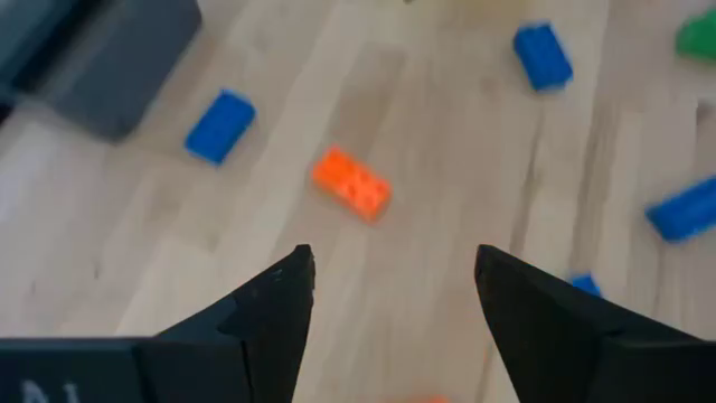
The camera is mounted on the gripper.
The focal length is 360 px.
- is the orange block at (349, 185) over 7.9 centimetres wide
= no
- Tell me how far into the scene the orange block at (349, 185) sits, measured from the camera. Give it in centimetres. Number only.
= 30.1
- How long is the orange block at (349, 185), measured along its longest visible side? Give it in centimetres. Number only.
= 6.9
